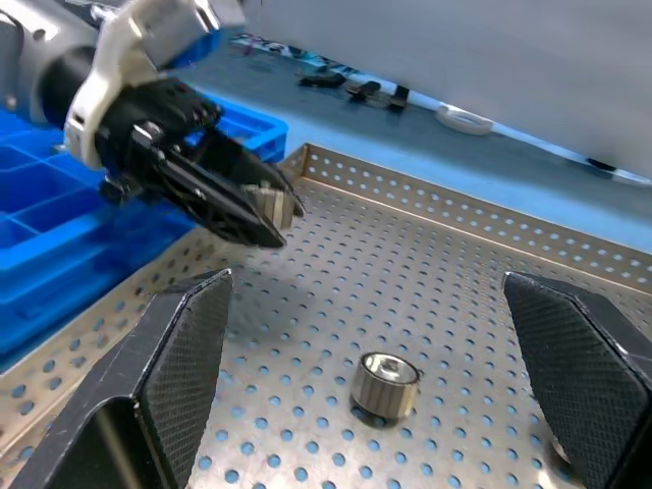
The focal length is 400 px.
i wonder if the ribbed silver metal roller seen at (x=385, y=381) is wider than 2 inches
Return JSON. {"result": false}
